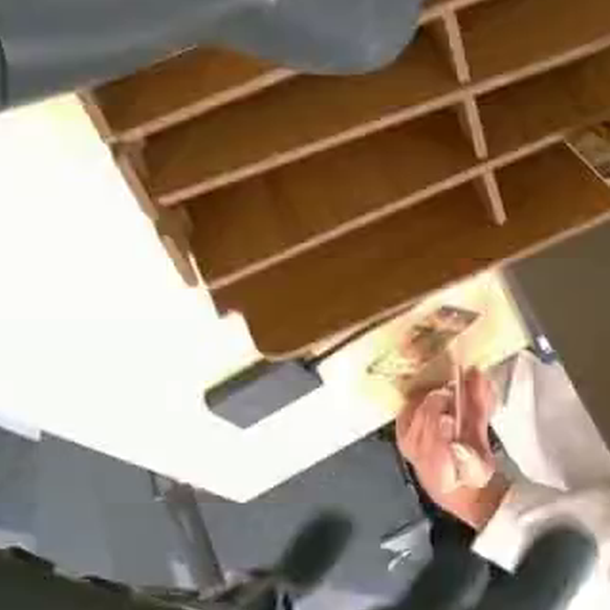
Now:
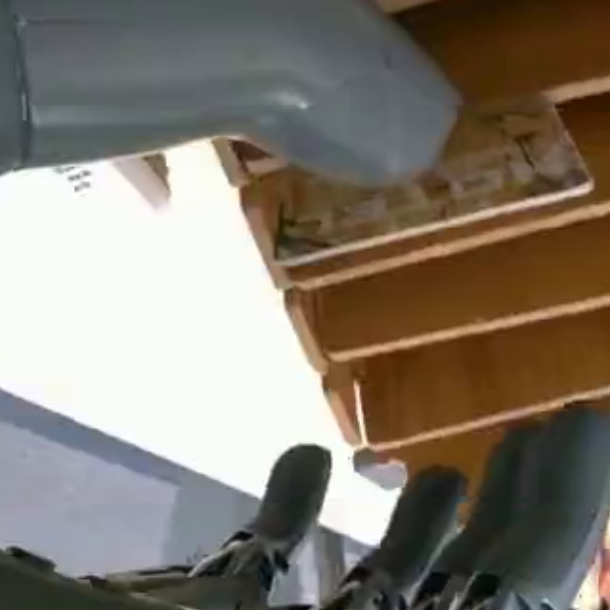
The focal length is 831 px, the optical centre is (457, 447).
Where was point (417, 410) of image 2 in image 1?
[239, 246]
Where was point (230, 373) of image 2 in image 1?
[72, 320]
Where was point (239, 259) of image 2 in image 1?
[63, 191]
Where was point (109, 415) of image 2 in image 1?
out of view
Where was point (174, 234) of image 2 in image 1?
out of view
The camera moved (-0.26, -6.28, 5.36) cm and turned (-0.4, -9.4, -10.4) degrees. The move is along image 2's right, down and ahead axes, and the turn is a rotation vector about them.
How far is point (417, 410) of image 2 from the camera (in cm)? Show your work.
Same point in image 1: (239, 246)
Lens distortion: small
Corrected for the turn = (239, 246) rotated by (0.4, 9.4, 10.4) degrees = (418, 222)
Parallax in y = 222 − 410 = -188 px
Pixels from centre = 222 − 447 = -225 px
Depth = (focal length × move down − pixels from centre × move ahead) ÷ parallax = (831 × (-6.28) − (-225) × 5.36) ÷ (-188) = (-5218.68 − (-1206)) ÷ (-188) = -4012.68 ÷ (-188) = 21.3 cm
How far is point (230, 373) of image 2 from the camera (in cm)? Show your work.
Same point in image 1: (72, 320)
Lens distortion: small
Corrected for the turn = (72, 320) rotated by (0.4, 9.4, 10.4) degrees = (254, 270)
Parallax in y = 270 − 373 = -103 px
Pixels from centre = 270 − 447 = -177 px
Depth = (focal length × move down − pixels from centre × move ahead) ÷ parallax = (831 × (-6.28) − (-177) × 5.36) ÷ (-103) = (-5218.68 − (-948.72)) ÷ (-103) = -4269.96 ÷ (-103) = 41.5 cm
